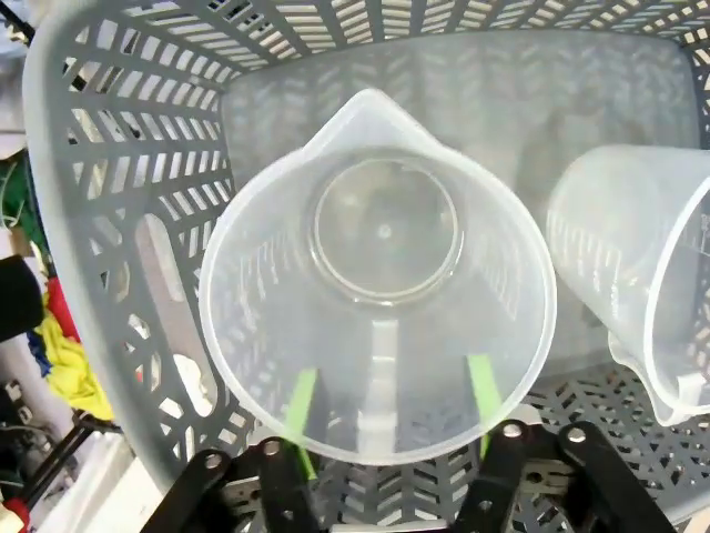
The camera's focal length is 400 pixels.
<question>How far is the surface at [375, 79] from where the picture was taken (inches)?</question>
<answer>7.3 in</answer>
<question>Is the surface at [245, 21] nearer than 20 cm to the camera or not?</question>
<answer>yep</answer>
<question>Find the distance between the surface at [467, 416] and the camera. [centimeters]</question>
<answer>10.8 cm</answer>
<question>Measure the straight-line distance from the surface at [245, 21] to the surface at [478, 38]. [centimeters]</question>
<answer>11.7 cm</answer>
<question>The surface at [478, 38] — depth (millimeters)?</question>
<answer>174 mm</answer>
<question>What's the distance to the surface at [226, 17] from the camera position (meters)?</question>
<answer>0.113 m</answer>
